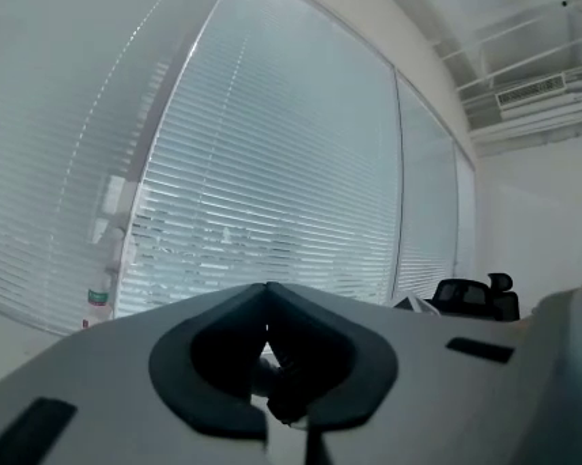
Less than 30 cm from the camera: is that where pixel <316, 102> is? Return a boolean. false
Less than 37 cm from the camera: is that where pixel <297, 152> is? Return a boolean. false
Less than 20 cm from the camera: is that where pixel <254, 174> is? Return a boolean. false
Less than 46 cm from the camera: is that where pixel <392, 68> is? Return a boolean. false
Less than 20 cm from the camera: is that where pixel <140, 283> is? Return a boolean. false
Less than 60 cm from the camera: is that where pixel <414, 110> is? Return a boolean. false
